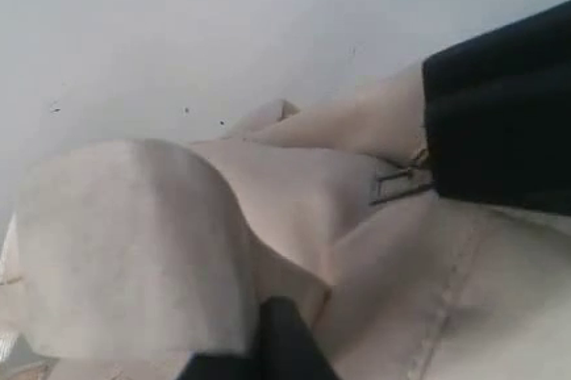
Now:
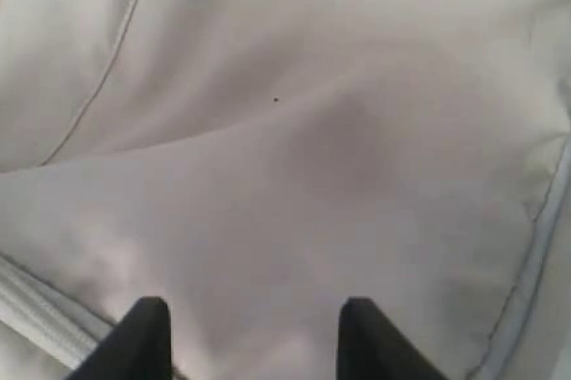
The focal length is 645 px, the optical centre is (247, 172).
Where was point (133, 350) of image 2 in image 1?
on the gripper
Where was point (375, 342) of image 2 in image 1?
on the gripper
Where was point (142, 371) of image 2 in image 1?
on the gripper
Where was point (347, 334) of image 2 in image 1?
on the gripper
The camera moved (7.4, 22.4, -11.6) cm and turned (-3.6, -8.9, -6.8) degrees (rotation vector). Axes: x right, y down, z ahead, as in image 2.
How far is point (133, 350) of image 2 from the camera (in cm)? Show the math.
Match in image 1: it moves with the camera, so can't triangulate
Depth ≈ 9.4 cm
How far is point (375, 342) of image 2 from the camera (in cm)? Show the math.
Match in image 1: it moves with the camera, so can't triangulate
Depth ≈ 9.8 cm
